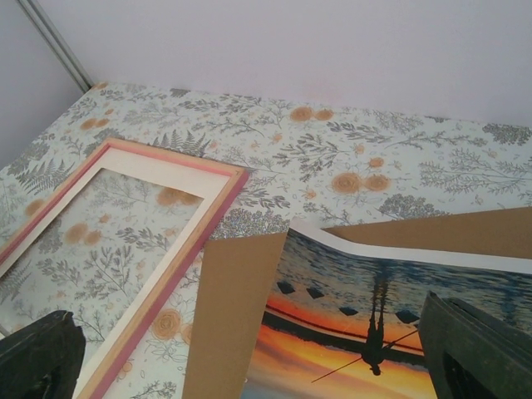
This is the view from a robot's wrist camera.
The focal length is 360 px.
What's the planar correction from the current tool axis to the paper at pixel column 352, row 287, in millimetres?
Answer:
113 mm to the right / 187 mm down
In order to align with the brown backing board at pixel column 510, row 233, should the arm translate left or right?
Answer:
Right
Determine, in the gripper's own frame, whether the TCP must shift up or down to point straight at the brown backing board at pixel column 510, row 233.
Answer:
Down
